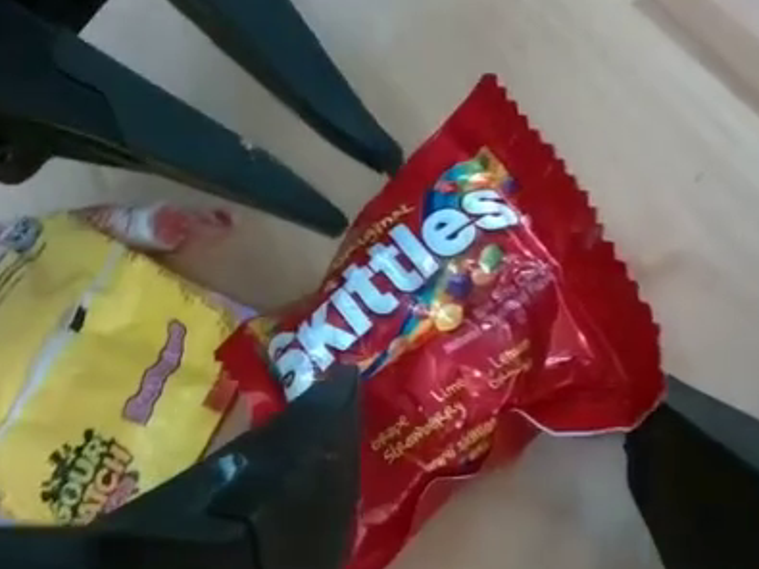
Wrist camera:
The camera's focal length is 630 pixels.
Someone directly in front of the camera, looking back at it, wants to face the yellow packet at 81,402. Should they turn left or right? Right.
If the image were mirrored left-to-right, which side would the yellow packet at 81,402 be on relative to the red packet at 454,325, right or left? Right.
